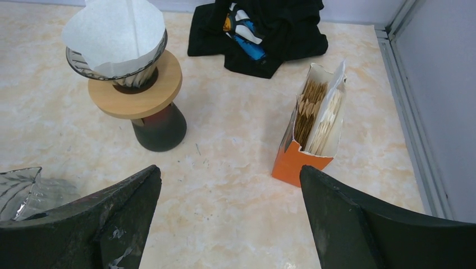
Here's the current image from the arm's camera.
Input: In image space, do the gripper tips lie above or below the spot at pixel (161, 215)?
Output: above
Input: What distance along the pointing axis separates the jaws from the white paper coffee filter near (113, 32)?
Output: approx. 7.9 in
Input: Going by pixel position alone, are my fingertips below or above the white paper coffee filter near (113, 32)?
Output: below
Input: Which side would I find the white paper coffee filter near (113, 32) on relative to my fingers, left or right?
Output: left
